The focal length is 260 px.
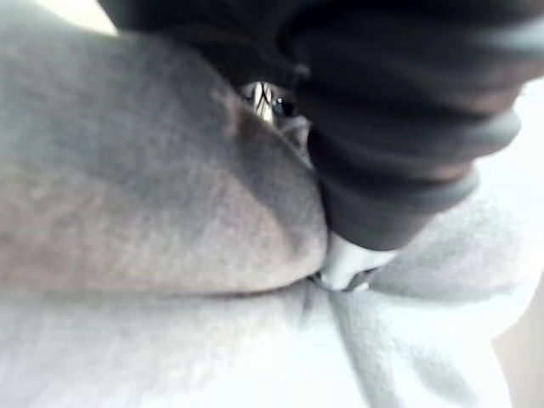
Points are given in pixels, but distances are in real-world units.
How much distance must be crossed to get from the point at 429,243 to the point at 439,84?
0.05 metres

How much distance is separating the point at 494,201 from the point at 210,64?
92 millimetres

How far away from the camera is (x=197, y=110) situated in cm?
6.2

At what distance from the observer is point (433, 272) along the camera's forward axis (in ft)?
0.28

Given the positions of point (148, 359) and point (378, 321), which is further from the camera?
point (378, 321)

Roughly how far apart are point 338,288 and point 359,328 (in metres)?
0.01

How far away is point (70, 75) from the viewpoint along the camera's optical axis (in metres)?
0.05

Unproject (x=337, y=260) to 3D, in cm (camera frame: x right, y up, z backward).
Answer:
(1.8, -1.5, -7.9)

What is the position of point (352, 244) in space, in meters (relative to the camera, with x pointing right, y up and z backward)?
(0.021, -0.009, -0.073)

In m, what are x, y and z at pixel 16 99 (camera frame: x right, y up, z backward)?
(-0.049, 0.021, -0.047)

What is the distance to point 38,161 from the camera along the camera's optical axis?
0.05 metres

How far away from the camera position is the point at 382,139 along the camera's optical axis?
0.05 m

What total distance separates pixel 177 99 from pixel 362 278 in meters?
0.07

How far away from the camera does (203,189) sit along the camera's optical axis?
6.2 cm

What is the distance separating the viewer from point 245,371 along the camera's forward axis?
0.07 meters

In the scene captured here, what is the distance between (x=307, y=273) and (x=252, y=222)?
0.084ft

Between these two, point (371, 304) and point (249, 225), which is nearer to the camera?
point (249, 225)

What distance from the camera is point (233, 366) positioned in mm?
70

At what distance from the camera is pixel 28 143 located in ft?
0.16

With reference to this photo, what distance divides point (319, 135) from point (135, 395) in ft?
0.25

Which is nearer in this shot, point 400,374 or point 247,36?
point 247,36
